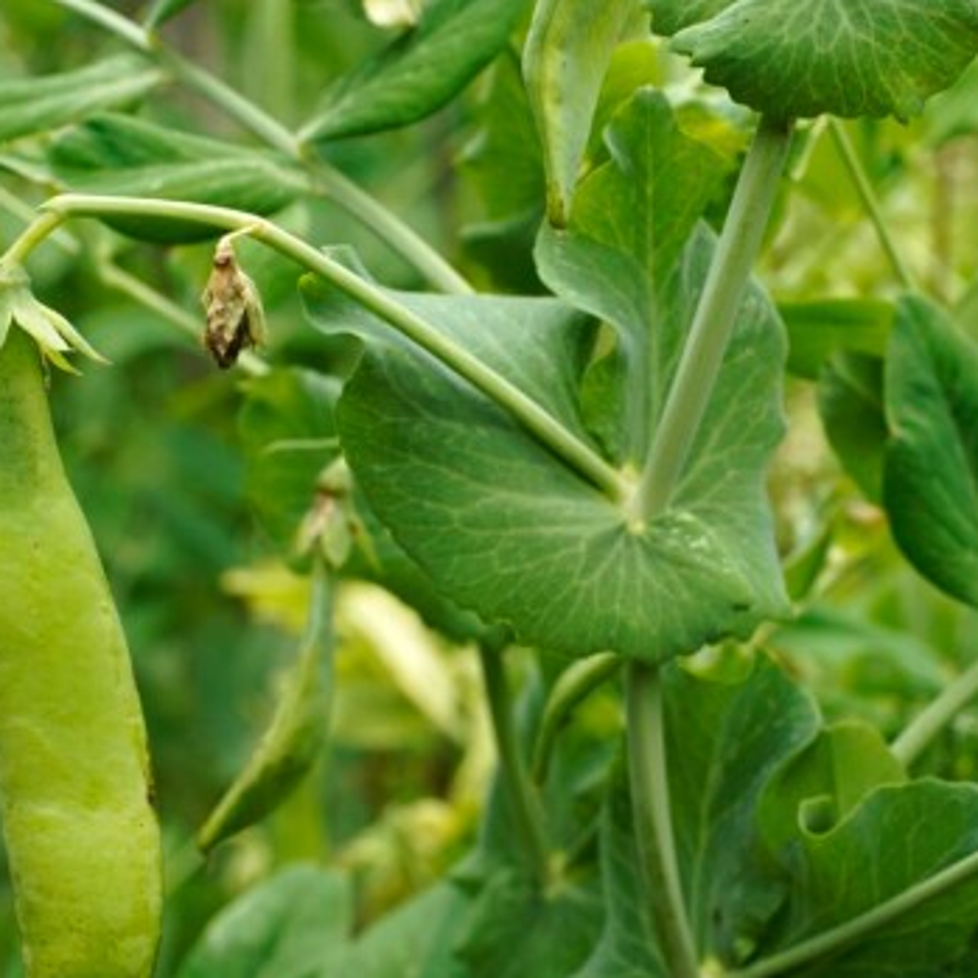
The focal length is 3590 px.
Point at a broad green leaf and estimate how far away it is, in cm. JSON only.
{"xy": [752, 903], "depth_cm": 41.0}
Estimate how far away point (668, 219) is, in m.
0.384
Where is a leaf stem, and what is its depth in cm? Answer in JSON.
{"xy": [343, 284], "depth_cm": 35.0}
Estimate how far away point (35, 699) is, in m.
0.339
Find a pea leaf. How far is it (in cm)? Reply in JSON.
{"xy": [522, 489], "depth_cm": 37.4}
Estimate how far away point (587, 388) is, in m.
0.383
